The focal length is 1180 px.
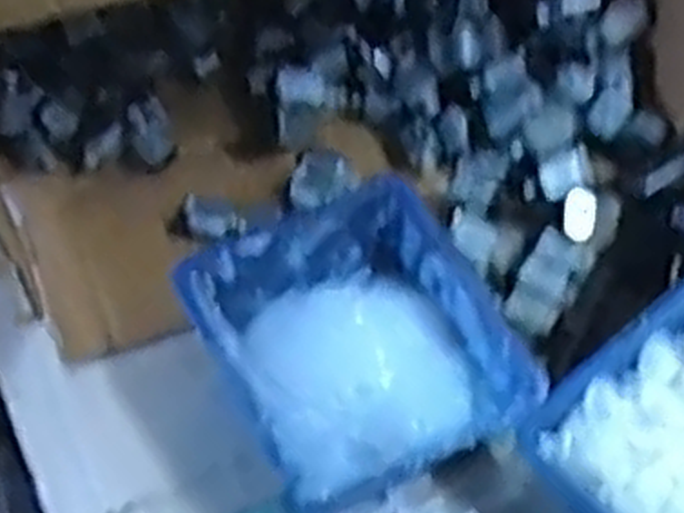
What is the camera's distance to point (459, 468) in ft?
1.563

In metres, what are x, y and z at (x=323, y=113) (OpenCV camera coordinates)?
(-0.009, -0.072, 0.608)

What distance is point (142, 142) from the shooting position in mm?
584

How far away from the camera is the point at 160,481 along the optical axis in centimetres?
48.3

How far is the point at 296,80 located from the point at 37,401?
0.681 feet

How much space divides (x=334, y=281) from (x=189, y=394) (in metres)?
0.079

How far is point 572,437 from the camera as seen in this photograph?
1.425 ft

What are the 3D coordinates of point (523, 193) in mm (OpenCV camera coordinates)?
(84, -29, 548)

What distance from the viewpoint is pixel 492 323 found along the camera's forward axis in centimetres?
48.1

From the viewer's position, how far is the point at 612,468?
426mm

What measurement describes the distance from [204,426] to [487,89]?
21.1 centimetres

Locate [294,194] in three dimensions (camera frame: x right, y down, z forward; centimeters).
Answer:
(-2.2, -2.8, 54.7)

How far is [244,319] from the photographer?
1.665 feet

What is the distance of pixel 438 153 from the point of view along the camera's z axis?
0.579 m

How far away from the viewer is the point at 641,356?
0.450m
